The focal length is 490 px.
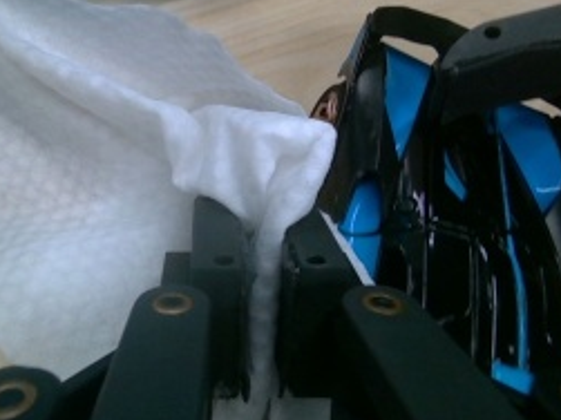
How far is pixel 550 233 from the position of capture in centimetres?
12.1

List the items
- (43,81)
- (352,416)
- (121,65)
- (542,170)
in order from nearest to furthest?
(352,416) < (43,81) < (121,65) < (542,170)

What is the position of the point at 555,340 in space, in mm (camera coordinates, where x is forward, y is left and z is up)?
(101, -51, -25)

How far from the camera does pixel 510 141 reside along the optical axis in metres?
0.13

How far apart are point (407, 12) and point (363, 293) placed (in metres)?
0.08

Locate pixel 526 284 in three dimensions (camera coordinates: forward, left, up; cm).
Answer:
(10.1, -4.6, -1.4)

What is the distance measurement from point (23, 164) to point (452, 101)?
0.09 metres

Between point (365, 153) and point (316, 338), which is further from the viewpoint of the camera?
point (365, 153)

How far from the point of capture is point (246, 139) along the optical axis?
89 millimetres

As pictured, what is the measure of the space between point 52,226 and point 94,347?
0.081 feet

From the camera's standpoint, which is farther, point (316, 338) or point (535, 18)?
point (535, 18)

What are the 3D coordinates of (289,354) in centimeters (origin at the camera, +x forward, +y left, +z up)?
(7.5, -0.1, -2.2)

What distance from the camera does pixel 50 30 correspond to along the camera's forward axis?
0.333ft

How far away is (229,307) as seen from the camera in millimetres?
73

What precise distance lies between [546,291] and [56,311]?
0.10 meters

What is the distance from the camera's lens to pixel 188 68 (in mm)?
121

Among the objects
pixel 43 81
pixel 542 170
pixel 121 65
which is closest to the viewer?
pixel 43 81

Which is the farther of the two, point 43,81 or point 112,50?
point 112,50

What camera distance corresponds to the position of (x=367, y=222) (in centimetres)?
10.5

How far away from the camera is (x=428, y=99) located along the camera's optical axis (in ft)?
0.41

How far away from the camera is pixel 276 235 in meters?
0.08

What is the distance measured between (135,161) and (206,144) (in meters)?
0.02

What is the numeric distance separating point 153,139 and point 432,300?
2.41 inches
